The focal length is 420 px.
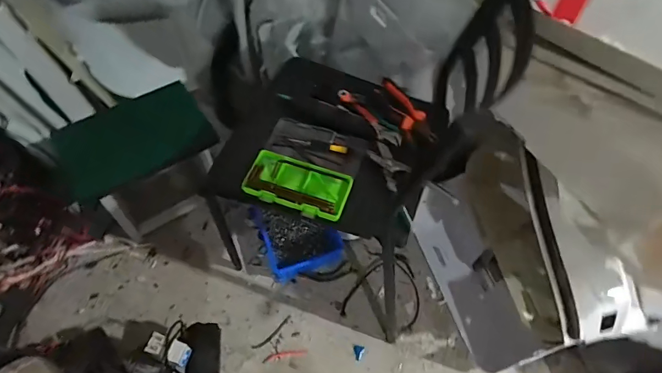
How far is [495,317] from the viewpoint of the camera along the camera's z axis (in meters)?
1.159

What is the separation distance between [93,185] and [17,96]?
0.284 meters

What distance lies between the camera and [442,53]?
863 mm

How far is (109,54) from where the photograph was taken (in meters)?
1.296

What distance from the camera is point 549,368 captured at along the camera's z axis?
106.6cm

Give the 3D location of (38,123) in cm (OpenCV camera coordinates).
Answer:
(-77.8, -16.8, 112.8)

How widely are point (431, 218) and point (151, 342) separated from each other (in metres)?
0.797

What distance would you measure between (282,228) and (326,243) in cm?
13.8

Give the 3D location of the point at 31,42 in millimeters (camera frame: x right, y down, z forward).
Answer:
(-741, -355, 1047)

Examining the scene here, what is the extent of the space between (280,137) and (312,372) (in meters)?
0.590

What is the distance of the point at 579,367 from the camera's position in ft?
3.560

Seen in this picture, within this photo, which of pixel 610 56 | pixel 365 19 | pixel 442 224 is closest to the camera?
pixel 610 56

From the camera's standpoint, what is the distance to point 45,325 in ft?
3.730

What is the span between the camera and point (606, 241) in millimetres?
702

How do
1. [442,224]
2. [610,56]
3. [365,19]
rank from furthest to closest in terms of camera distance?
[442,224] → [365,19] → [610,56]

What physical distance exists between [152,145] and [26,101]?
316 millimetres

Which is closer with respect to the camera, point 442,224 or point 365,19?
point 365,19

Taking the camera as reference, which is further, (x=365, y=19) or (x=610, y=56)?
(x=365, y=19)

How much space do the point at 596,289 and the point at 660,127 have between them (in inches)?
11.39

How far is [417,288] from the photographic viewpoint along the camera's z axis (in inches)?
46.13

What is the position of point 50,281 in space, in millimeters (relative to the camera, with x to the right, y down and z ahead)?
(-756, 257, 1140)

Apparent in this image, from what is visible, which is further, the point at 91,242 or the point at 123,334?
the point at 91,242

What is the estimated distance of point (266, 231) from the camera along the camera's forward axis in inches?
48.55
